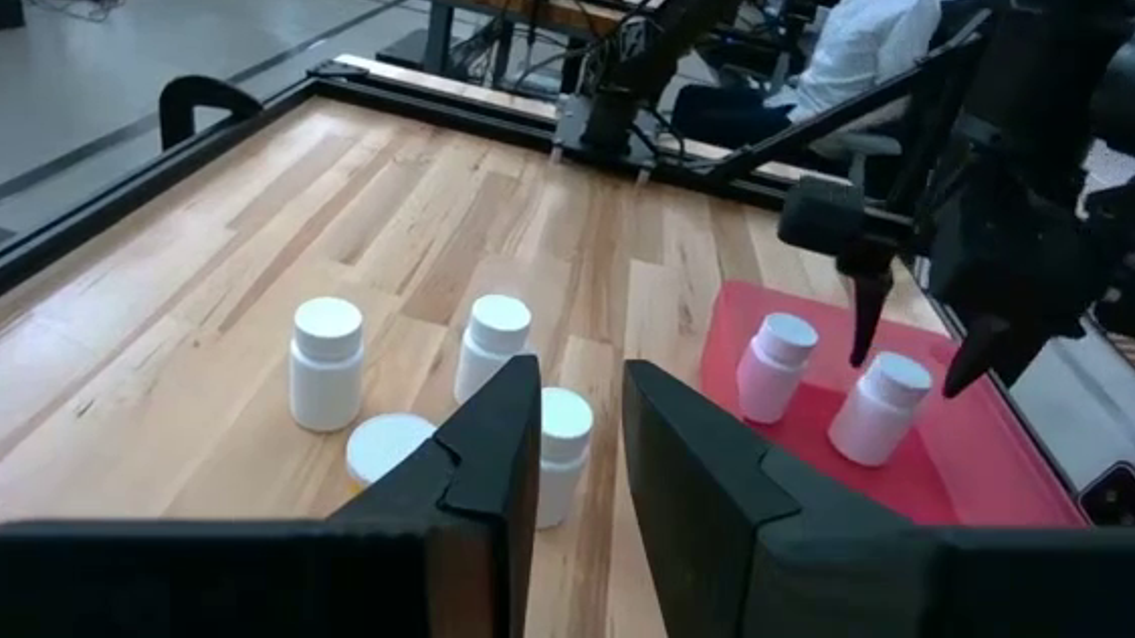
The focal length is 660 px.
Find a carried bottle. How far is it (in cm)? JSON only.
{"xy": [326, 358], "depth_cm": 34.9}
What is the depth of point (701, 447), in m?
0.08
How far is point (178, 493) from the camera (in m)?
0.33
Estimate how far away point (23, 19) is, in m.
2.92
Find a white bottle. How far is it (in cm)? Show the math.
Position in the image: (877, 412)
Edges: (849, 459), (911, 359)
Size in the image = √((911 - 849)² + (459 - 359)²) = 118 px
Actual size ≈ 7.9 cm
Distance from the camera = focal length · actual size / size in the image = 660 · 7.9 / 118 = 44.2 cm
